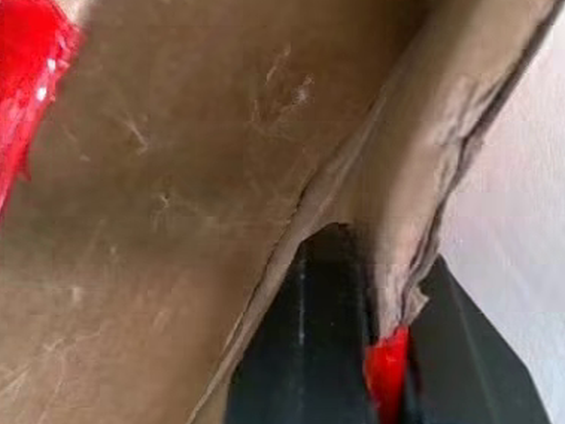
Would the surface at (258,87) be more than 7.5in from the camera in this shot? no
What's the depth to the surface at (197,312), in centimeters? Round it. 11cm
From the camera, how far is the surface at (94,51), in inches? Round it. 3in
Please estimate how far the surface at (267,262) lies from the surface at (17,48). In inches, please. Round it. 2in
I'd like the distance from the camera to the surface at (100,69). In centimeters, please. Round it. 7cm
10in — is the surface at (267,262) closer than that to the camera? yes
